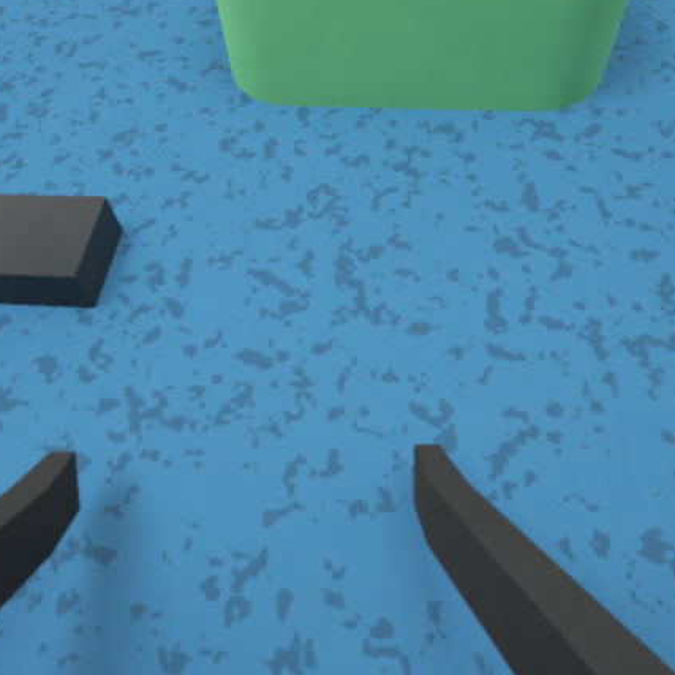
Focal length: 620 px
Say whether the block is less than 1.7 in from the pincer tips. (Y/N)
N.
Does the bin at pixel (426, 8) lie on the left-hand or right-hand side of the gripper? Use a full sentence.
The lateral correction needed for the bin is to the right.
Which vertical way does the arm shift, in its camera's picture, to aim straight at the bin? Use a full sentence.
For pointing at the bin, the required shift in the wrist image is up.
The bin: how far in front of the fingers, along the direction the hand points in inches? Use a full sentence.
The approach depth from the fingertips to the bin is about 3.1 in.
